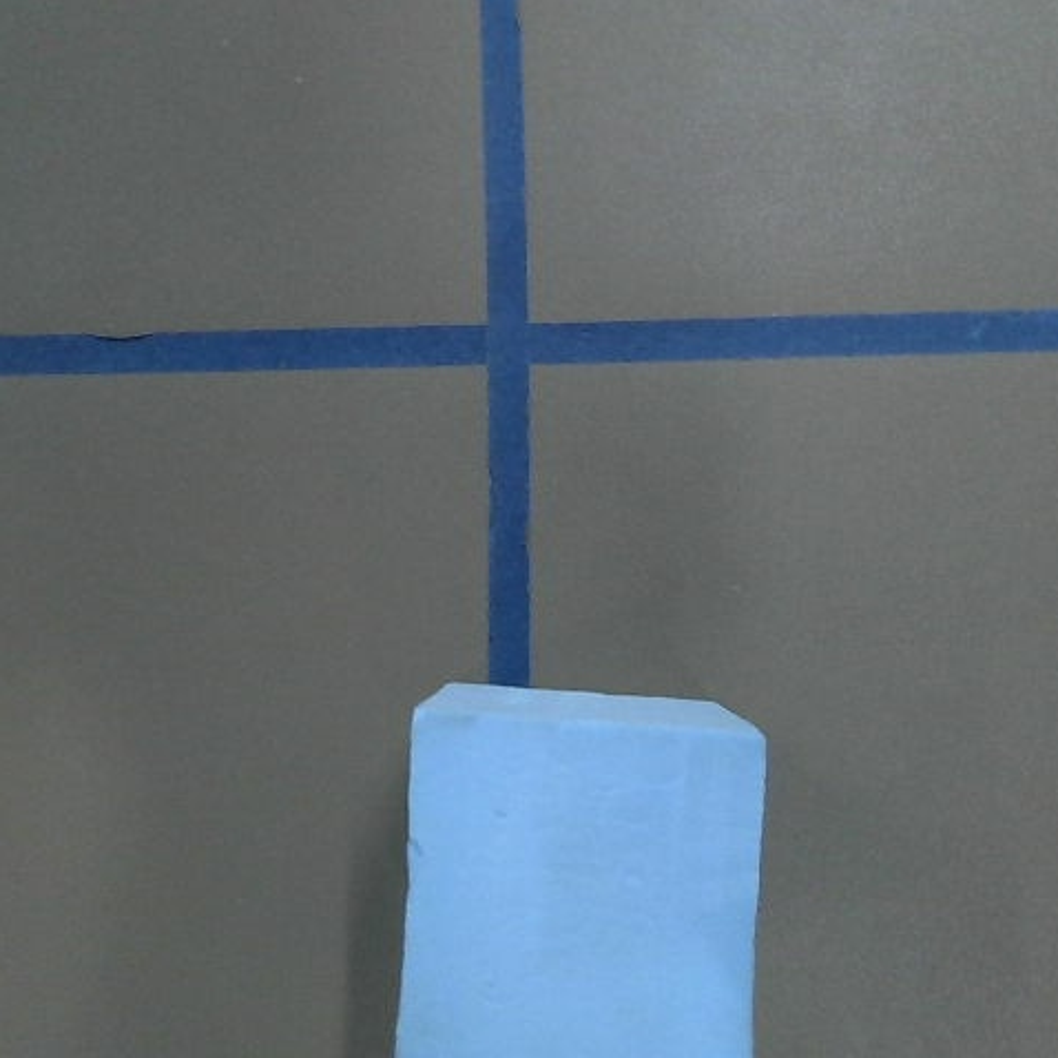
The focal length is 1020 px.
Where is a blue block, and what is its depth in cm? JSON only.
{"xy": [585, 824], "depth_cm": 17.4}
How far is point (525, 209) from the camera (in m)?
0.246
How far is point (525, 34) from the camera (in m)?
0.249
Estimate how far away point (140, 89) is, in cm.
25.5
